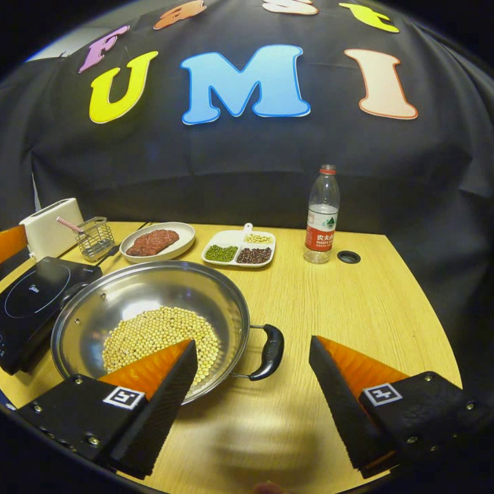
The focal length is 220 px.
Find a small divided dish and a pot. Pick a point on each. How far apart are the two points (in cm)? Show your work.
Small divided dish: at (231, 237), depth ≈ 56.3 cm
Pot: at (164, 283), depth ≈ 35.1 cm
Offset in the image plane ≈ 14.3 cm
Depth offset = 56.3 − 35.1 = 21.2 cm
Total distance = √(offset in the image plane² + depth offset²) = √(14.3² + 21.2²) = 25.6 cm
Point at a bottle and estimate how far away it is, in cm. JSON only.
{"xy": [326, 191], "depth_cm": 38.8}
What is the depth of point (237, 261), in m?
0.47
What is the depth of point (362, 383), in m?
0.08
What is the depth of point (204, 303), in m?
0.32
